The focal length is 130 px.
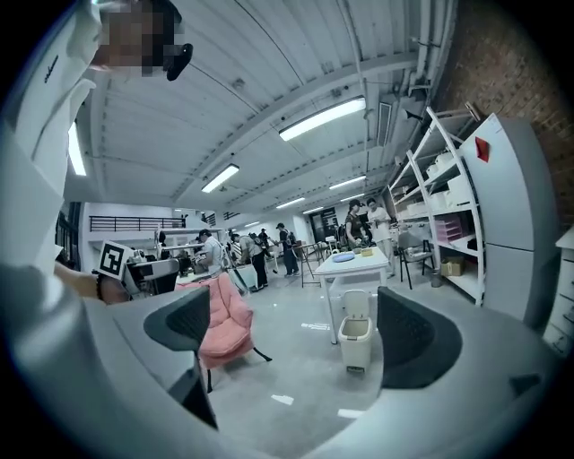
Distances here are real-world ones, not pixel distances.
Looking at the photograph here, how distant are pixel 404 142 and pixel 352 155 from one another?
1.294m

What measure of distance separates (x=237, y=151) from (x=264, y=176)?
1303 millimetres

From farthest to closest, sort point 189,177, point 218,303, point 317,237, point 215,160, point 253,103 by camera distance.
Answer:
point 317,237 → point 189,177 → point 215,160 → point 253,103 → point 218,303

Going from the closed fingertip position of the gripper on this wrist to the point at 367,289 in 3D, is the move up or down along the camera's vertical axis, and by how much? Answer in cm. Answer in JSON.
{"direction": "down", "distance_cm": 50.0}

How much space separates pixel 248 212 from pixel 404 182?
4.935 m

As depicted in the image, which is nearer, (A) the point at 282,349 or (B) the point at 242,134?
(A) the point at 282,349

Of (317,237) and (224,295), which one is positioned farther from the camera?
(317,237)

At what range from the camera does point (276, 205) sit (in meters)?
4.961

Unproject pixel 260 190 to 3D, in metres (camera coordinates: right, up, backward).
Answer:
(-0.928, 1.062, -4.208)

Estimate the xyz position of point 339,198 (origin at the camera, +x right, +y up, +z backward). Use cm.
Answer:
(173.1, 87.3, -450.8)

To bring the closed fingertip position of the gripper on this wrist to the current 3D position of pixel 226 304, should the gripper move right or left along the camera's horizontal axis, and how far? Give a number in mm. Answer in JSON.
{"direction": "left", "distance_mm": 680}

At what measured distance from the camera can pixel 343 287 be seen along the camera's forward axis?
115.8cm

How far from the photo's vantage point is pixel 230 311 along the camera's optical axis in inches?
46.50

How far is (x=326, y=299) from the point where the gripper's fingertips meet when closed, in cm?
125.9

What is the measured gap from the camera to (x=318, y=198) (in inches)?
189.12

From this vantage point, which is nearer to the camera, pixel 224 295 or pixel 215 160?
pixel 224 295

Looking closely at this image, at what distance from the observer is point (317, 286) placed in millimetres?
2797

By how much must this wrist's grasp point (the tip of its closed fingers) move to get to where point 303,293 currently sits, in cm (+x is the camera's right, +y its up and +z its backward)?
(29.4, -138.2, -248.0)

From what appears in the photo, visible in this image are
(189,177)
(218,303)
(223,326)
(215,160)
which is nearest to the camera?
(223,326)

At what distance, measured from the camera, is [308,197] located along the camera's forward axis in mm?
4917

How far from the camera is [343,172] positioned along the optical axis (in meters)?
4.292

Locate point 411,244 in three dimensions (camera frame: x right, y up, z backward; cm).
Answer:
(203.6, -34.7, -180.7)

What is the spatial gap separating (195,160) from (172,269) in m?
2.943

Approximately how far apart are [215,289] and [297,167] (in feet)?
10.829

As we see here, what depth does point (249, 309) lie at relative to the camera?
1034mm

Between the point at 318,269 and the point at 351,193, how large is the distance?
433.1 centimetres

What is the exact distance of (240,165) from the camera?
2867mm
